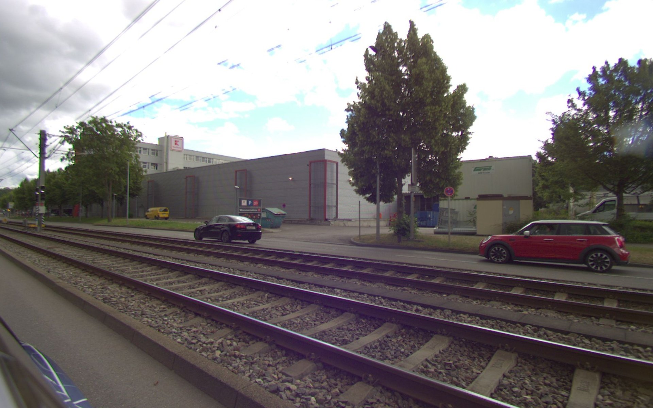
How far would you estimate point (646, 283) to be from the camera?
23.6ft

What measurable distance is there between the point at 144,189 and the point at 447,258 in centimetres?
6725

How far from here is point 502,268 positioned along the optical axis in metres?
9.27

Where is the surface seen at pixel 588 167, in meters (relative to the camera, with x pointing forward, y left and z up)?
(15.68, -12.36, 1.61)

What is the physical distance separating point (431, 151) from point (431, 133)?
89 cm

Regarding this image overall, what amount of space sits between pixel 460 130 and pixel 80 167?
49.5 metres

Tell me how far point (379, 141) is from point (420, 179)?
129 inches

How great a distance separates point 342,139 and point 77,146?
134 feet

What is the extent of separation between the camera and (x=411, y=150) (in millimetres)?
17553

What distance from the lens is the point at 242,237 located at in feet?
51.7

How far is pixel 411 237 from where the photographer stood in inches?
681

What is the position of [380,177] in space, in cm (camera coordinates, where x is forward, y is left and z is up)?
(1905, -332, 139)

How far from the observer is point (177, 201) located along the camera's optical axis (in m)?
65.0

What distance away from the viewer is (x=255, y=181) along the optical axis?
51188 millimetres

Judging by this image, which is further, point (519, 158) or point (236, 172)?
point (236, 172)

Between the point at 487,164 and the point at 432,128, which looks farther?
the point at 487,164

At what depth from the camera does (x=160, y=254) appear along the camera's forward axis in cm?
1079

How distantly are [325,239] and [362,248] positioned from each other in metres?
5.56

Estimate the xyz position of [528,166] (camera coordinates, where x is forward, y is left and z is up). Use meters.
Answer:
(22.86, -13.92, 2.36)

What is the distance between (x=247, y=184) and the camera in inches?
2051

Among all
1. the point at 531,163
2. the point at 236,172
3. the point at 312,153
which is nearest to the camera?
the point at 531,163

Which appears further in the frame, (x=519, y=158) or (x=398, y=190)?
(x=519, y=158)

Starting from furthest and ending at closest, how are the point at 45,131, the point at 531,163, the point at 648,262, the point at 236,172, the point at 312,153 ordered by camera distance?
the point at 236,172 > the point at 312,153 > the point at 45,131 > the point at 531,163 > the point at 648,262
